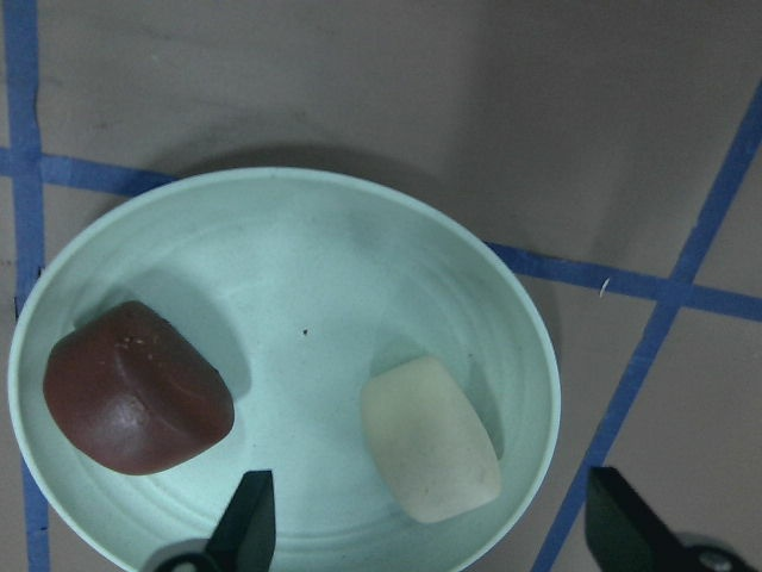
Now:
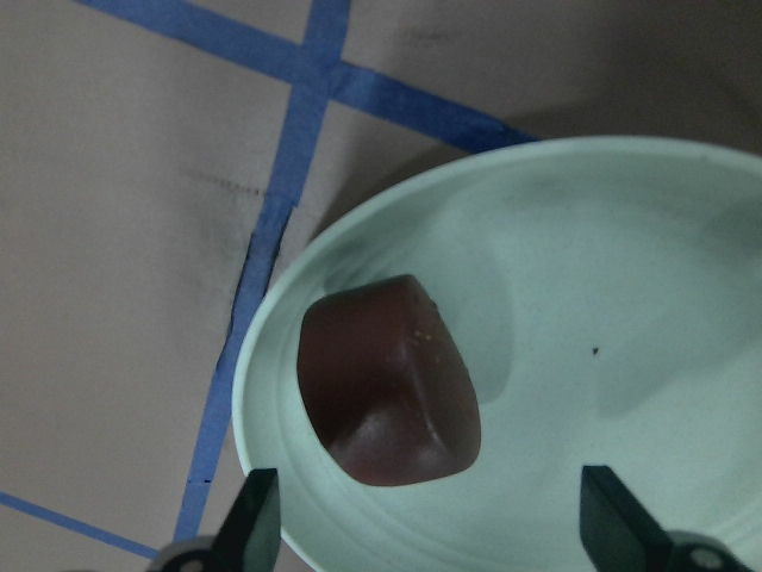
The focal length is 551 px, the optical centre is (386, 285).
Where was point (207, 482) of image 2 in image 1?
[44, 529]
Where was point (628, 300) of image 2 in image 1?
[312, 288]
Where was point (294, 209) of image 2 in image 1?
[42, 270]
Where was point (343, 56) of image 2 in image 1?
[43, 150]
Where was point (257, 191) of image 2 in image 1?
[9, 262]
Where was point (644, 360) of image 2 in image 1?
[344, 332]
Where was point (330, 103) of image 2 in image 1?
[44, 185]
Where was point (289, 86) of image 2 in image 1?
[11, 179]
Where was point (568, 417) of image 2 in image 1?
[310, 392]
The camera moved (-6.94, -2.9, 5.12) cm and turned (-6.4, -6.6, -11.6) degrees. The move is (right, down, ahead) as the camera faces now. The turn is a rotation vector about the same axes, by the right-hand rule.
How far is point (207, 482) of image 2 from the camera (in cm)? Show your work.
Match in image 1: (44, 529)
Lens distortion: small
Without the rotation = (44, 529) rotated by (6.4, 6.6, 11.6) degrees = (104, 387)
Parallax in x = 104 − 207 = -103 px
Pixels from centre = 104 − 386 = -282 px
Depth = (focal length × move right − pixels from centre × move ahead) / parallax = (551 × (-6.94) − (-282) × 5.12) / (-103) = (-3823.94 − (-1443.84)) / (-103) = -2380.1 / (-103) = 23.1 cm
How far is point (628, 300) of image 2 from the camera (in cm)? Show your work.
Match in image 1: (312, 288)
Lens distortion: small
Without the rotation = (312, 288) rotated by (6.4, 6.6, 11.6) degrees = (382, 218)
Parallax in x = 382 − 628 = -246 px
Pixels from centre = 382 − 386 = -4 px
Depth = (focal length × move right − pixels from centre × move ahead) / parallax = (551 × (-6.94) − (-4) × 5.12) / (-246) = (-3823.94 − (-20.48)) / (-246) = -3803.46 / (-246) = 15.5 cm
